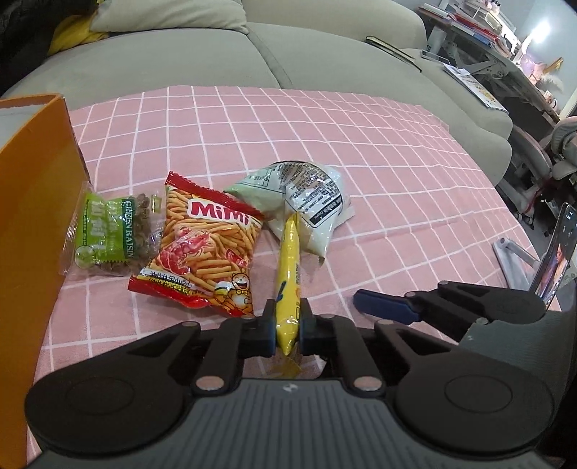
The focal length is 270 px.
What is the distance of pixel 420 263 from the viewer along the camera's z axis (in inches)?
9.76

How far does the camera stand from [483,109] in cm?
71.0

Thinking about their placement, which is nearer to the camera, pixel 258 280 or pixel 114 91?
pixel 258 280

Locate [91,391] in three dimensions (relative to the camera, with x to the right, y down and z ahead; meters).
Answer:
(-0.050, 0.038, 0.046)

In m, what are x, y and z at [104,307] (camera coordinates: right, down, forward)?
(-0.133, 0.047, 0.153)

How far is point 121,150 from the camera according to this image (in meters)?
0.23

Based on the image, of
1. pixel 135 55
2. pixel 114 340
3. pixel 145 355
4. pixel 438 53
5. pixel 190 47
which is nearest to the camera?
pixel 145 355

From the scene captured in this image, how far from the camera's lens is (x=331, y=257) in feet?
0.74

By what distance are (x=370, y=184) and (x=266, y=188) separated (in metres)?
0.15

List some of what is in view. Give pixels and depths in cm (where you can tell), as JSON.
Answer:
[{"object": "yellow snack packet", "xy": [288, 274], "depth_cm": 13.8}, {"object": "stand", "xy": [555, 260]}, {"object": "orange box", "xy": [32, 216]}, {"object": "white-green bag", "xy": [307, 201], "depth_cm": 18.4}, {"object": "pink checked cloth", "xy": [360, 144], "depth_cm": 34.5}, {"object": "red Mimi packet", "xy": [205, 248], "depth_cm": 15.4}]

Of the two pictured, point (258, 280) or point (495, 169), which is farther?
point (495, 169)

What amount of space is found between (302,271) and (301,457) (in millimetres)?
175

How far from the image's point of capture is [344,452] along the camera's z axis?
3.8cm

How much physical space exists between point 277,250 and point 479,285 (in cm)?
15.6

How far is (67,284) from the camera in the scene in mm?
151

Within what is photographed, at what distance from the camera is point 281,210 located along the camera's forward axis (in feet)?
0.62

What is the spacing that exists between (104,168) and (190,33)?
0.52 metres

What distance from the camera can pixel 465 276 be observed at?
0.841 ft
